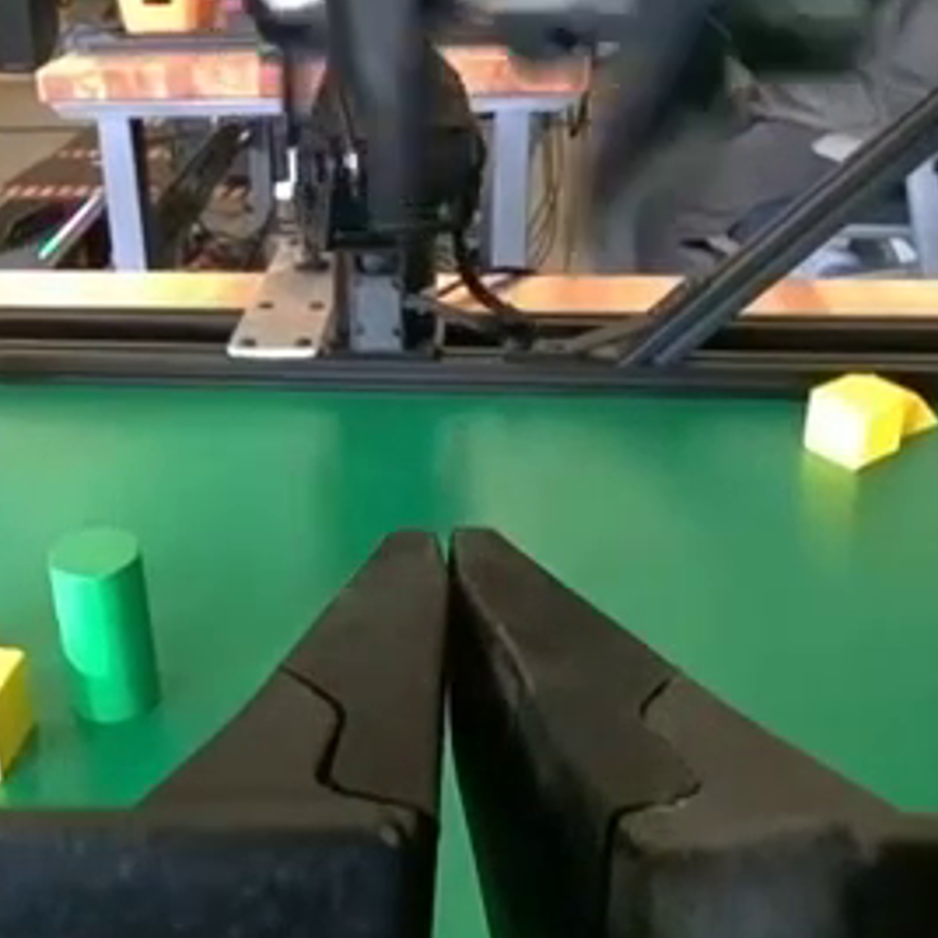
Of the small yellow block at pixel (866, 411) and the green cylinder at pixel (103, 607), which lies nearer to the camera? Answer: the green cylinder
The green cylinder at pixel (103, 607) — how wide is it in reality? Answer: 0.028 meters
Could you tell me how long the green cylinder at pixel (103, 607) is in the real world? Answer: 0.066 meters
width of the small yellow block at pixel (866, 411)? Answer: 0.051 meters
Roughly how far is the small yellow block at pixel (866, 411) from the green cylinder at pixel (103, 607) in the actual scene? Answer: 0.351 meters
